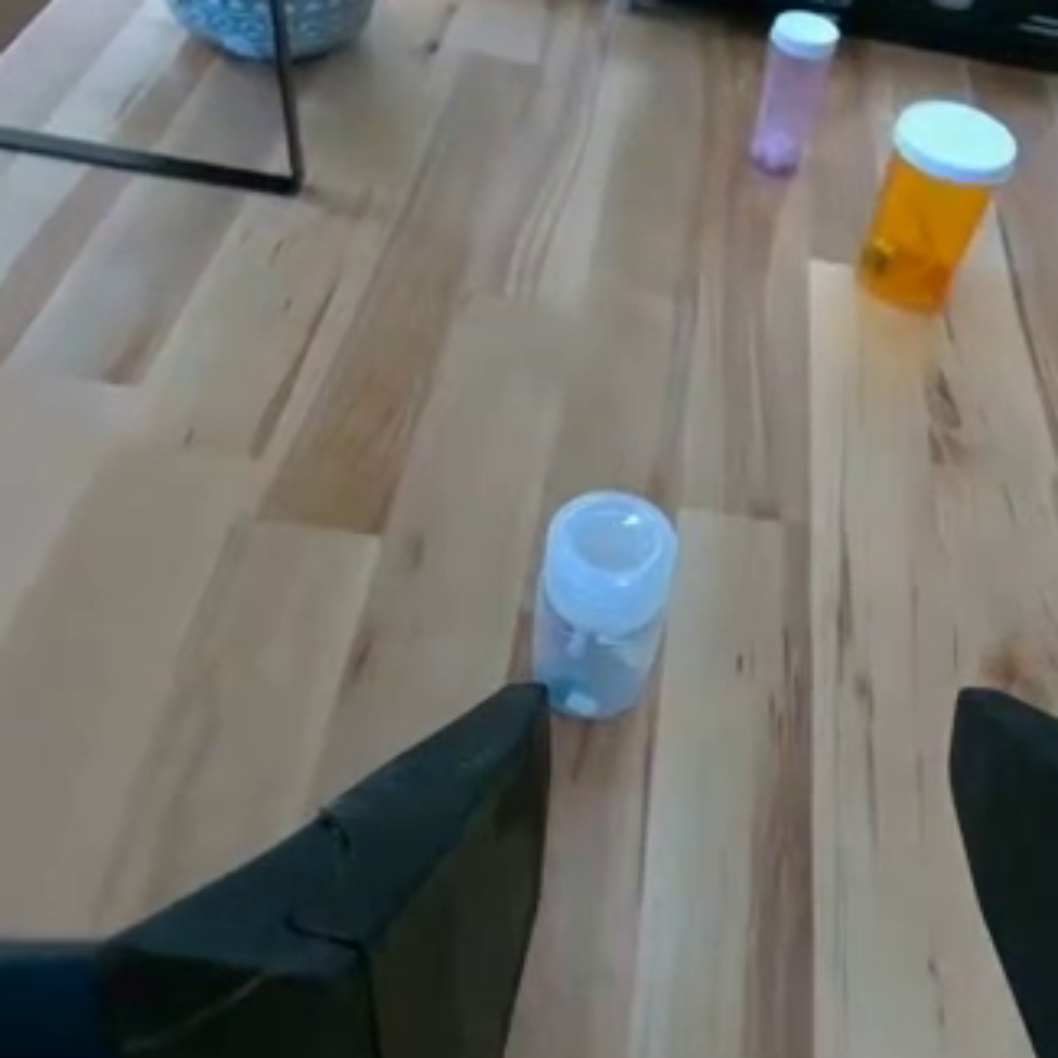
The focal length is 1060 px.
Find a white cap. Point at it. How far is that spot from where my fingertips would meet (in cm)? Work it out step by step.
Where the fingertips would meet: pixel (772, 741), depth ~ 11.0 cm
White cap: pixel (952, 141), depth ~ 39.0 cm
Forward = object depth - fingertip depth = 39.0 - 11.0 = 28.0 cm
Right of the fingertips ~ 9.3 cm
Down from the fingertips ~ -17.4 cm
Straight-line distance = sqrt(forward**2 + right**2 + down**2) = sqrt(28.0**2 + 9.3**2 + (-17.4)**2) = 34.3 cm
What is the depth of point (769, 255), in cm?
44.1
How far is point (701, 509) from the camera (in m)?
0.352
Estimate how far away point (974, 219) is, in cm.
40.7
